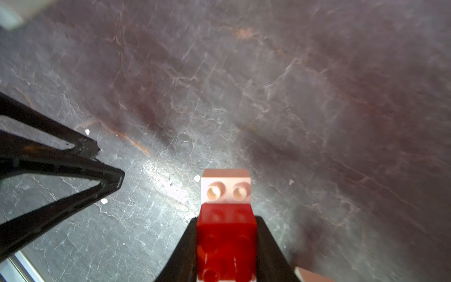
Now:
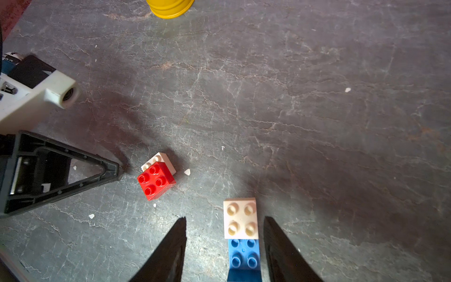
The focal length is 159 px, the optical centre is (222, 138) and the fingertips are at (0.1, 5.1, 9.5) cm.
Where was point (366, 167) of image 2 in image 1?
out of view
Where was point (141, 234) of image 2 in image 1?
[164, 243]
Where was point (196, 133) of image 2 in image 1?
[262, 149]
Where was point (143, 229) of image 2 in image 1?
[167, 239]
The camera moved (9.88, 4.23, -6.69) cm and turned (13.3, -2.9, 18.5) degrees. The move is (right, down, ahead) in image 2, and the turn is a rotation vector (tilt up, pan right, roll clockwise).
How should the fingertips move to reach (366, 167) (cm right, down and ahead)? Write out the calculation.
In image 1: out of view, so can't triangulate
Estimated depth ≈ 19.2 cm
Right of the camera ≈ 17.5 cm
Down from the camera ≈ 3.3 cm
From the fingertips = (right, down, depth) - fingertips = (17.5, 3.3, 19.2) - (0.1, 5.1, 9.5) = (17.4, -1.8, 9.7) cm
Between the fingers? no
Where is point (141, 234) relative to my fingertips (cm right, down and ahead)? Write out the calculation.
In image 1: (164, 243)
Lens distortion: small
Corrected for the turn = (164, 243) rotated by (-13.3, 2.9, -18.5) degrees = (211, 320)
Parallax in y = 320 - 234 = 86 px
Pixels from centre = 320 - 138 = 182 px
Depth = (focal length * move down - pixels from centre * move ahead) / parallax = (159 * 4.23 - 182 * (-6.69)) / 86 = (672.57 - (-1217.58)) / 86 = 1890.15 / 86 = 22.0 cm
Right of the camera ≈ -11.3 cm
Down from the camera ≈ 12.4 cm
From the fingertips = (right, down, depth) - fingertips = (-11.3, 12.4, 22.0) - (0.1, 5.1, 9.5) = (-11.4, 7.3, 12.5) cm
Between the fingers? no
